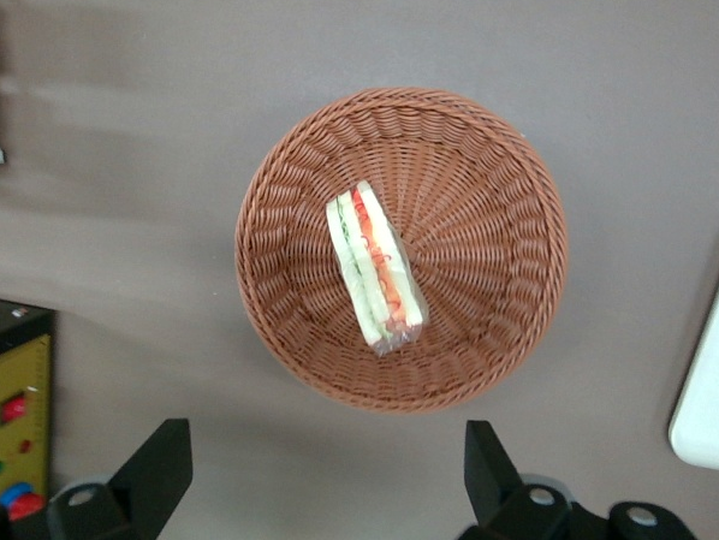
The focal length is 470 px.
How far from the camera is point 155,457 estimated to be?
0.405 feet

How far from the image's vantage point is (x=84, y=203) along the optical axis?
1.582 ft

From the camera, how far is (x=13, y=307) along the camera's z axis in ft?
1.62

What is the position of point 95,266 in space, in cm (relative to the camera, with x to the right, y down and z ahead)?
(-27.9, -0.4, 49.6)

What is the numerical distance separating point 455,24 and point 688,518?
57.7 centimetres

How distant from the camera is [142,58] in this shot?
448mm

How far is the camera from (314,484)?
1.744 ft

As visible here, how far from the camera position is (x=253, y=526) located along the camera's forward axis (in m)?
0.55

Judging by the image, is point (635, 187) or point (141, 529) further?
point (635, 187)

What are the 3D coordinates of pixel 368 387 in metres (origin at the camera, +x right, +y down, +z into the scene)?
(0.009, 0.115, 0.454)

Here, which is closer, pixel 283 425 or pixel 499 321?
pixel 499 321

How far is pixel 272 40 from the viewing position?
17.19 inches

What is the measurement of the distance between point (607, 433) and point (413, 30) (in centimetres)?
45.6

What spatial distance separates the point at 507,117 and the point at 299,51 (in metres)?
0.20

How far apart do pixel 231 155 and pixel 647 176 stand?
0.40m

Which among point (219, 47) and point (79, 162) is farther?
point (79, 162)

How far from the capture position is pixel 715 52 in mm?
411

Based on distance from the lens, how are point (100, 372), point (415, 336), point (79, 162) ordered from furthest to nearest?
1. point (100, 372)
2. point (79, 162)
3. point (415, 336)

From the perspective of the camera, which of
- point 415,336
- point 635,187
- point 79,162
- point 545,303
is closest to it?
point 415,336

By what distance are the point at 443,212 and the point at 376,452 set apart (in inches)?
10.91

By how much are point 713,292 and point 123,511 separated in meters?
0.53

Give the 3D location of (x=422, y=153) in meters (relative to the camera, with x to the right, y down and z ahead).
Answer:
(0.059, -0.108, 0.434)

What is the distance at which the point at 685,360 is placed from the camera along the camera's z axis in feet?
1.54
